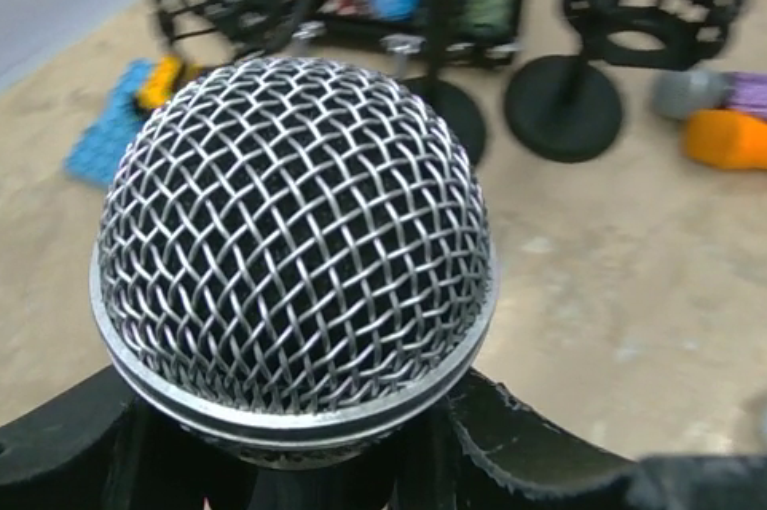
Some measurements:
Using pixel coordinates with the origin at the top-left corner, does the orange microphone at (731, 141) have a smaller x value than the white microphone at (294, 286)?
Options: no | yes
no
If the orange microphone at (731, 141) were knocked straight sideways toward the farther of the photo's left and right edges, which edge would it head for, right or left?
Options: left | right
left
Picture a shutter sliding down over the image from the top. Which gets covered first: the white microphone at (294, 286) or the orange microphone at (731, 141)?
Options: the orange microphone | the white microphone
the orange microphone
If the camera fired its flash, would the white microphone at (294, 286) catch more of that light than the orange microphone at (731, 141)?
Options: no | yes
yes
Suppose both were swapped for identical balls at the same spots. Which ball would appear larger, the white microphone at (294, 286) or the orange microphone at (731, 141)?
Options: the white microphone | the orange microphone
the white microphone
